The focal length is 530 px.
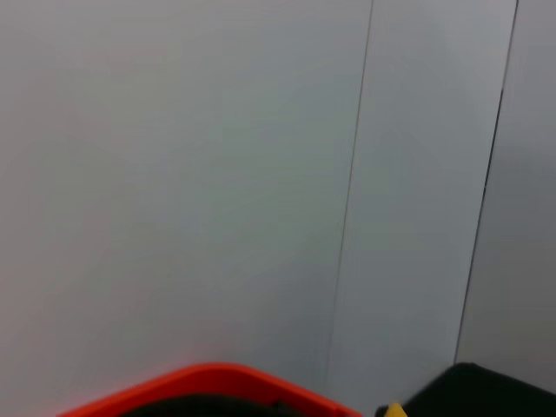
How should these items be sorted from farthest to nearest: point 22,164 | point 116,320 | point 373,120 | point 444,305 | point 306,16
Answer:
point 444,305
point 373,120
point 306,16
point 116,320
point 22,164

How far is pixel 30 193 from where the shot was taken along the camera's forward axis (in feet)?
0.943

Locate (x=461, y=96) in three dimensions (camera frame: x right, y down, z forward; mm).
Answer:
(240, -144, 675)

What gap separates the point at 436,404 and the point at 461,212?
0.281 m

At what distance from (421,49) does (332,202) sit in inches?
8.26

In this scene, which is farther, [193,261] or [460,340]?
[460,340]

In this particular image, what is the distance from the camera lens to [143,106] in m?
0.329

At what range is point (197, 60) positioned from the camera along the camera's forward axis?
0.353 metres

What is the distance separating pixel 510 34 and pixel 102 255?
2.189 ft

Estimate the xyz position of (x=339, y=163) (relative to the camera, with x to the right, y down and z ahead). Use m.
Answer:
(0.064, -0.045, 0.503)

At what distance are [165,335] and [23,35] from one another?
0.214 meters

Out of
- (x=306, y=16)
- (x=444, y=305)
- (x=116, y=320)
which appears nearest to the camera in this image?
(x=116, y=320)

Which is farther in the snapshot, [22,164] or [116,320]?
[116,320]

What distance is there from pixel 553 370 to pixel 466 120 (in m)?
0.397

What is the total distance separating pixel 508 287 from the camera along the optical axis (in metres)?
0.801

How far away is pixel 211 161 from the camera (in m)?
0.379

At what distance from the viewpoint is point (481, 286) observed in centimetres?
81.9

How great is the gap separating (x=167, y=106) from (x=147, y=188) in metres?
0.054

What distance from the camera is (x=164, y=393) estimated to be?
14.90 inches

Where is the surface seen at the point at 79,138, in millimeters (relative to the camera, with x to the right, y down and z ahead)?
(-109, -41, 302)

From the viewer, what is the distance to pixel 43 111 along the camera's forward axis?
284 millimetres

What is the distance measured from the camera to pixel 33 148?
11.17 inches
